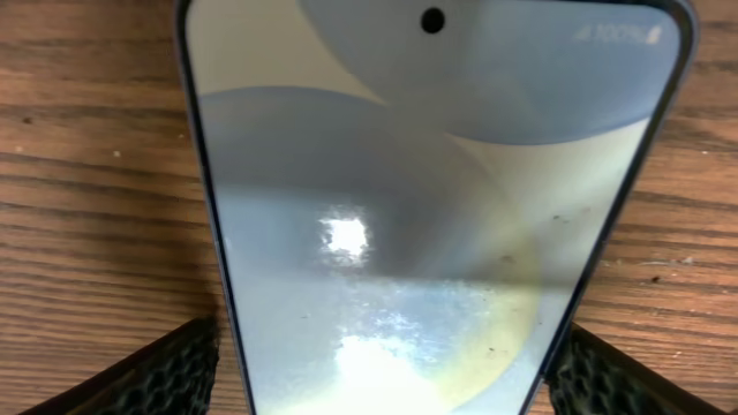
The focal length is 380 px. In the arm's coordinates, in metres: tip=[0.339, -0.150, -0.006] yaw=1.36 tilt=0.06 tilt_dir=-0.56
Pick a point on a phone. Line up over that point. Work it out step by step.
Phone: at (427, 130)
Where the gripper would land: (366, 341)
Gap right in the picture ≈ 0.010 m
Gap up in the picture ≈ 0.057 m
Picture right, in the arm's axes = (cos(yaw), sin(yaw)) = (cos(1.36), sin(1.36)) = (0.209, 0.978)
Picture up, in the arm's axes = (-sin(yaw), cos(yaw)) = (-0.978, 0.209)
Move = gap right × picture right + gap up × picture up = 0.010 × (0.209, 0.978) + 0.057 × (-0.978, 0.209) = (-0.054, 0.022) m
New position = tip + move = (0.339, -0.150) + (-0.054, 0.022) = (0.285, -0.128) m
Length of the move = √((-0.054)² + 0.022²) = 0.058 m
Lined up before the move (within 0.02 m)? 0.058 ≥ 0.02, so no
